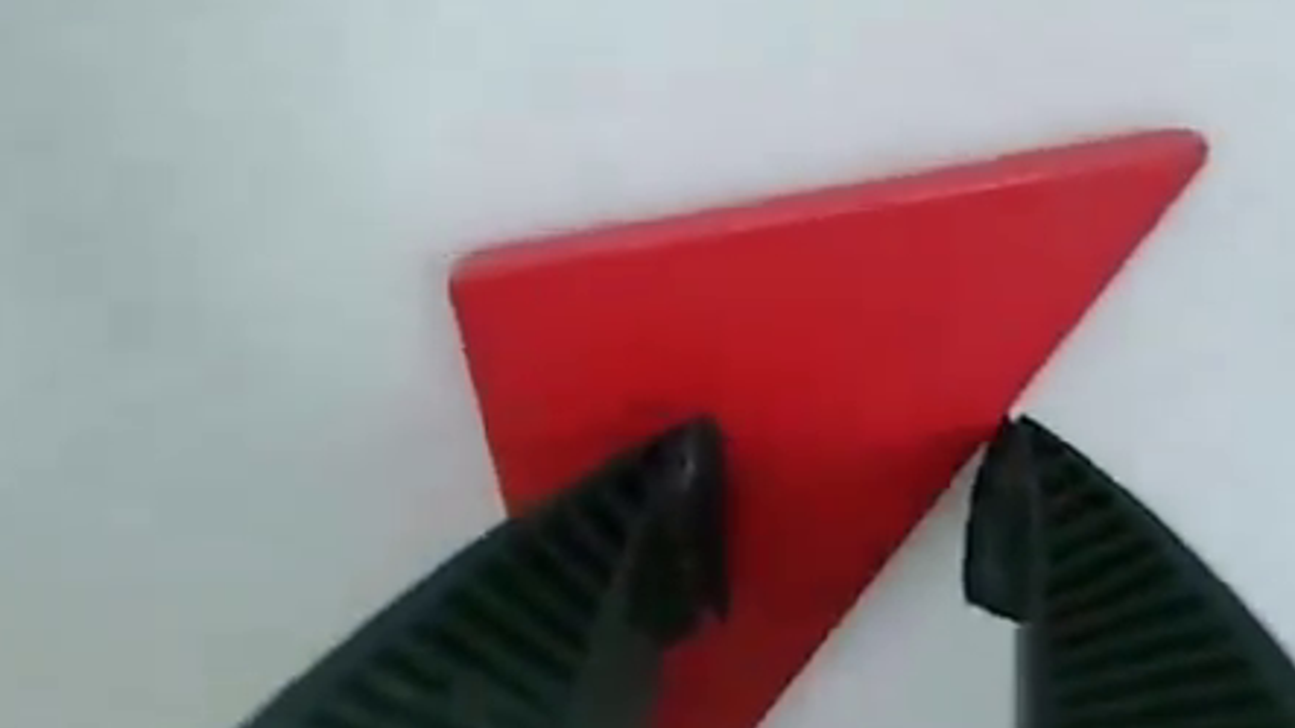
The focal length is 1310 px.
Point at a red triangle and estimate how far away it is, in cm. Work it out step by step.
Pixel: (857, 328)
Edge pixels: (567, 237), (919, 518)
Span in the image = √((919 − 567)² + (518 − 237)²) = 450 px
True span ≈ 4.2 cm
Depth = focal length × true span / span in the image = 1310 × 4.2 / 450 = 12.2 cm
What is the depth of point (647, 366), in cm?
12.0
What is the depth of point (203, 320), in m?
0.120
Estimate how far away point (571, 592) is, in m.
0.101
